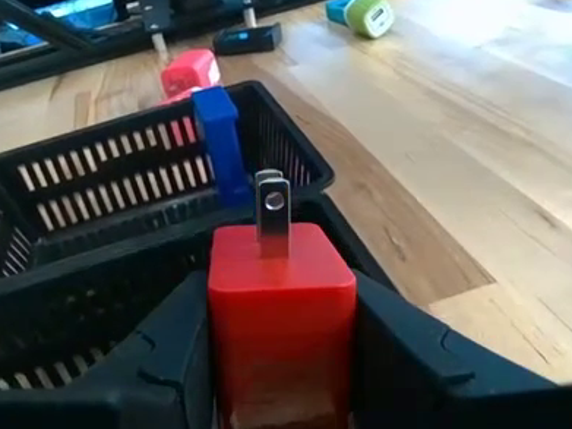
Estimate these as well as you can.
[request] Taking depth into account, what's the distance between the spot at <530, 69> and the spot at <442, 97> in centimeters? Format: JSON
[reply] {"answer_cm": 6.5}
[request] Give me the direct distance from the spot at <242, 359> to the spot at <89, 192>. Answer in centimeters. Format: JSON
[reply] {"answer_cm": 19.8}
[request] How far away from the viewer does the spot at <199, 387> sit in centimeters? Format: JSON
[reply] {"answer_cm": 7.0}
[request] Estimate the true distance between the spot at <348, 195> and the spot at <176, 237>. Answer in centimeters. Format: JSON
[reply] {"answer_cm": 11.8}
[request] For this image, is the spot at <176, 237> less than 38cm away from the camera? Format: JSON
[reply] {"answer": true}
